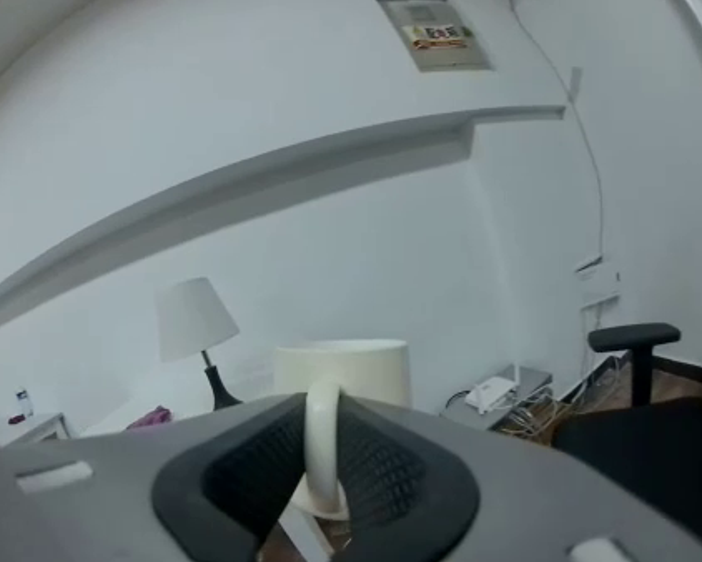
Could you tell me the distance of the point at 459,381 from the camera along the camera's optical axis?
1010 millimetres

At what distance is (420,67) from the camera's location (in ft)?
2.648

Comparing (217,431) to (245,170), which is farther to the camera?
(245,170)

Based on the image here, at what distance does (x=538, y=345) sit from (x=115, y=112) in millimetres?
2107

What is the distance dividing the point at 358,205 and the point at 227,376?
0.832 metres

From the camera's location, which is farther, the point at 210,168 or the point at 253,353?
the point at 253,353

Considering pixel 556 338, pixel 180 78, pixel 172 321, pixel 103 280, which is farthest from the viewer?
pixel 556 338

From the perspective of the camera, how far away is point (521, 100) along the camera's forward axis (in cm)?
86.3

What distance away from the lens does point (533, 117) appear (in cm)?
93.9

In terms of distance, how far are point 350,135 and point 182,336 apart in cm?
80.7

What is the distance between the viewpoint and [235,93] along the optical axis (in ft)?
2.321

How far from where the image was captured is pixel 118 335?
2.607 feet

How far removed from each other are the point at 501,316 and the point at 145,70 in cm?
187.2

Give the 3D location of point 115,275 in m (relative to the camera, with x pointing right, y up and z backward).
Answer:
(-0.978, 0.017, -0.792)

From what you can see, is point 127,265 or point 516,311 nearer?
point 127,265

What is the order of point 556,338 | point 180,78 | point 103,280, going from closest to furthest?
point 180,78 → point 103,280 → point 556,338

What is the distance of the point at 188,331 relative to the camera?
0.497 m

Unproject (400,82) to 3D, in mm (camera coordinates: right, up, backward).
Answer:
(198, 735, -784)

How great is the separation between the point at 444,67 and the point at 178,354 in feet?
4.483

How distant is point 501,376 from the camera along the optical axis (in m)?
0.958

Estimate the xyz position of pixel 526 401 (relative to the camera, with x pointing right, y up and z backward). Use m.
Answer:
(0.636, -0.432, -0.773)

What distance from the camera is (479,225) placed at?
3.308 ft

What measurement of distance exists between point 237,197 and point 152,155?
354 mm
